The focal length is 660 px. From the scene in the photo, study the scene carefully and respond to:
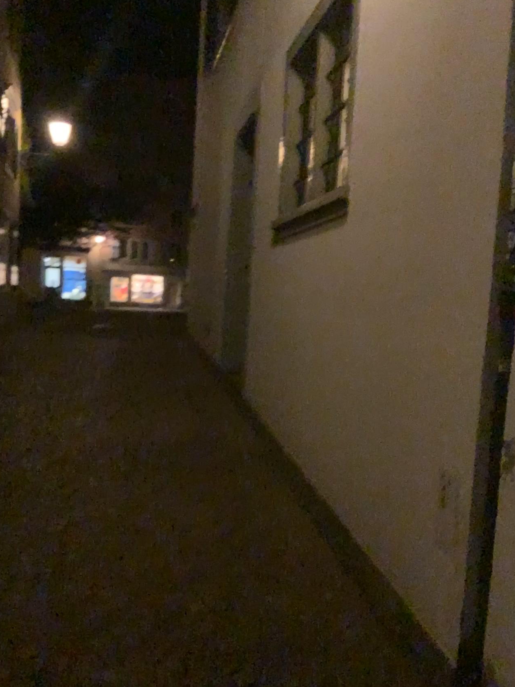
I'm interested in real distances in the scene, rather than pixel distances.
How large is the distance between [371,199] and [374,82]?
0.55m

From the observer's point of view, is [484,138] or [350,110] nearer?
[484,138]

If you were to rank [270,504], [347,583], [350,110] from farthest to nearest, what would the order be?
1. [270,504]
2. [350,110]
3. [347,583]

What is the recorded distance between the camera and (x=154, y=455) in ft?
16.3

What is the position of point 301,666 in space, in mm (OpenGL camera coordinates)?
(169, -1237, -2505)

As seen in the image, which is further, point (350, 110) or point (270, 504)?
point (270, 504)

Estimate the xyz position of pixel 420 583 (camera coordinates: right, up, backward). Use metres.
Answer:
(0.60, -0.88, -2.39)

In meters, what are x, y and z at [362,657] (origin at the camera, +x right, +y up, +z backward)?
(0.41, -1.24, -2.57)

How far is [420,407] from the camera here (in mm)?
2470

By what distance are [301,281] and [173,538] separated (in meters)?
1.81

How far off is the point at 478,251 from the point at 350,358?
120 centimetres

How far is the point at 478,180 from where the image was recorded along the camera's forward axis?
2133 millimetres

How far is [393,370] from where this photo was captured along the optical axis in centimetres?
273

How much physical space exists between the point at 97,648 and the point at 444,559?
1400 mm

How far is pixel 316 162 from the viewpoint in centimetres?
429

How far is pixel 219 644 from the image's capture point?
8.59ft

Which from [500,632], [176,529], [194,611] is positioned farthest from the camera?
[176,529]

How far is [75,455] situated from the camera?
4904 mm

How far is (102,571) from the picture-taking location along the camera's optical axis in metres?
3.20

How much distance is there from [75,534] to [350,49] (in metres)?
3.00

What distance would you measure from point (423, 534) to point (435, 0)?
200 cm

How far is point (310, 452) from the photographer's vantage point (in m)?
3.90
